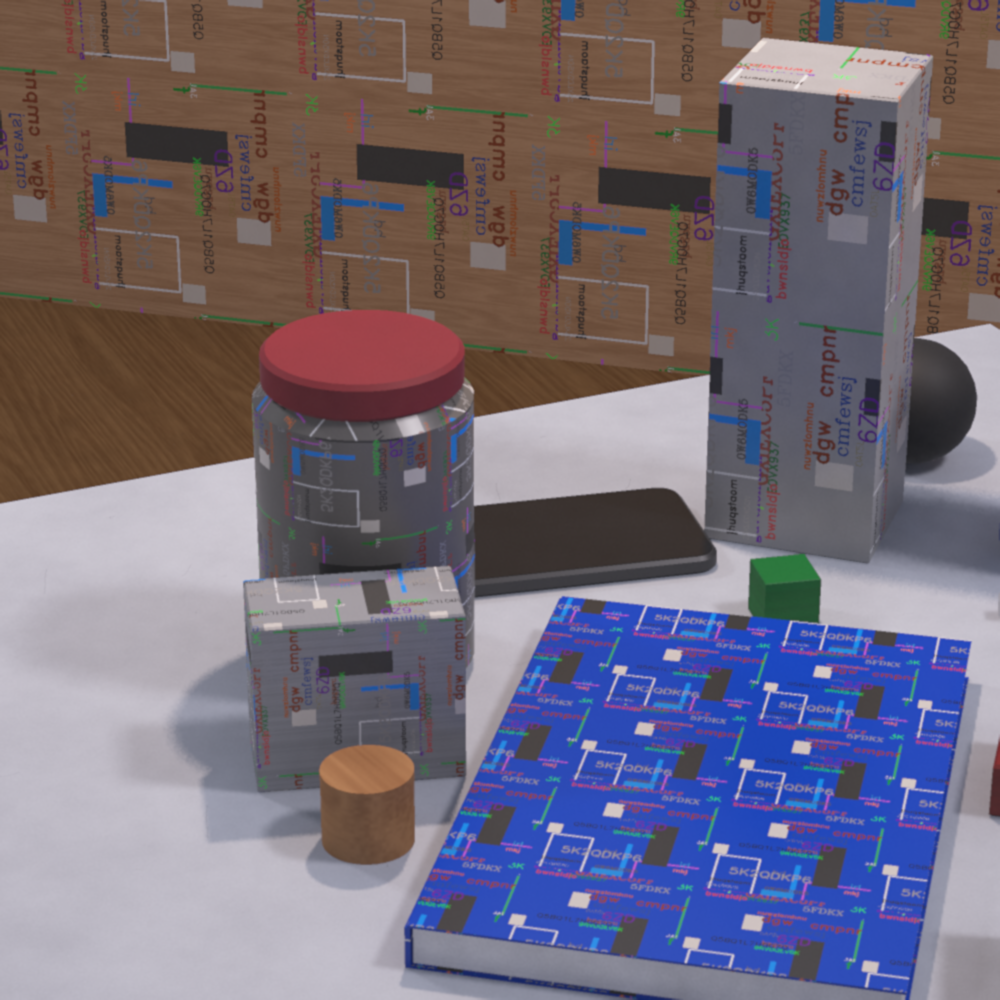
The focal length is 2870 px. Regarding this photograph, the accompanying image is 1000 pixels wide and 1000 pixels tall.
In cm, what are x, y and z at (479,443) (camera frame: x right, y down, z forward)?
(-0.9, -2.6, 132.4)

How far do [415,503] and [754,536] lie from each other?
0.700 ft

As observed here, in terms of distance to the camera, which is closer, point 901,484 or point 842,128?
point 842,128

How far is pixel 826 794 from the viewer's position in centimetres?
101.4

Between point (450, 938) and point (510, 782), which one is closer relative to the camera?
point (450, 938)

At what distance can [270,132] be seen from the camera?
3803 mm

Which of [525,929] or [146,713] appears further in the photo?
[146,713]

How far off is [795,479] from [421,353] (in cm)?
21.1

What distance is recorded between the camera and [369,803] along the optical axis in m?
0.99

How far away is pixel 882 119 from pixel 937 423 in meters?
0.19

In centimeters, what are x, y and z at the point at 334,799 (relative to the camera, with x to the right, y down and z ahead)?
(-5.7, 10.4, 99.7)

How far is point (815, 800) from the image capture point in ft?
3.31

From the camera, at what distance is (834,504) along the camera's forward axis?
1207 mm

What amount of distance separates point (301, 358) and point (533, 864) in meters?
0.22

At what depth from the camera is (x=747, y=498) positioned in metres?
1.22

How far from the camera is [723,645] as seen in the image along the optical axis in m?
1.11

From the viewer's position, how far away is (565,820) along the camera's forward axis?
3.276 ft
